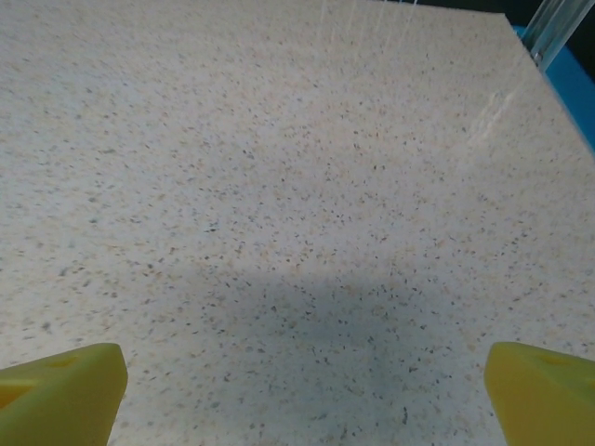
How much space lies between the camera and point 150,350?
18.8cm

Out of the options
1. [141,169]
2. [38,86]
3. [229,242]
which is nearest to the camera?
[229,242]

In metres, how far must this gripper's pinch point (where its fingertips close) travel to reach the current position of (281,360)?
0.11

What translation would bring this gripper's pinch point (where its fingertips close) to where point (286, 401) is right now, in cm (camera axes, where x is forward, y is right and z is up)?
(8.8, -0.7, -5.3)

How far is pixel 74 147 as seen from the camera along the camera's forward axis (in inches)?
10.23

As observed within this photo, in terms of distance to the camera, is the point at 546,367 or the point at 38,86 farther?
the point at 38,86

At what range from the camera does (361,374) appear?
0.19m

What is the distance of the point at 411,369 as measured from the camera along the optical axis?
0.643ft

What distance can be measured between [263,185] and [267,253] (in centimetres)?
5.5

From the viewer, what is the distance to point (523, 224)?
262 millimetres

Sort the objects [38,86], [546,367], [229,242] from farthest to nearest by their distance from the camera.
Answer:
[38,86] > [229,242] > [546,367]

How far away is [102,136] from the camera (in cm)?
26.8

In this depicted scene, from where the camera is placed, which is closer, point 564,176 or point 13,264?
point 13,264

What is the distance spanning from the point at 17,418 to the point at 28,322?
16.0 centimetres

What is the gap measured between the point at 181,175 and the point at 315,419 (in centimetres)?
17.7

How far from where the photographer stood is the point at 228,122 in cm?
29.1

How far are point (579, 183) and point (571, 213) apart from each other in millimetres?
38

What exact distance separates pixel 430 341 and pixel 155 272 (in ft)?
0.54

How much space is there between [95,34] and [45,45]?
0.142ft

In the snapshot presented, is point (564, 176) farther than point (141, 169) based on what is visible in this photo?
Yes

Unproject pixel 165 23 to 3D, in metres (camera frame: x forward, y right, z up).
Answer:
(0.362, -0.134, 0.204)

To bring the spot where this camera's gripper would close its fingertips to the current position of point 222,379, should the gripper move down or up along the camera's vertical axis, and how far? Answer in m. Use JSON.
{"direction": "down", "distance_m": 0.043}

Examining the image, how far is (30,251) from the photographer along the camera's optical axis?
0.21 m

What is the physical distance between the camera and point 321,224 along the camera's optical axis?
244 mm

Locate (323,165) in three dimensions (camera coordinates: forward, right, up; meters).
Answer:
(0.274, 0.018, 0.046)

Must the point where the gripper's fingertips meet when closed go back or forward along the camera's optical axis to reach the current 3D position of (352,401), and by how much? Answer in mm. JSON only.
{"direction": "forward", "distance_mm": 91}

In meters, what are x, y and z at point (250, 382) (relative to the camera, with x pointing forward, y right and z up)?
(0.184, -0.025, -0.079)
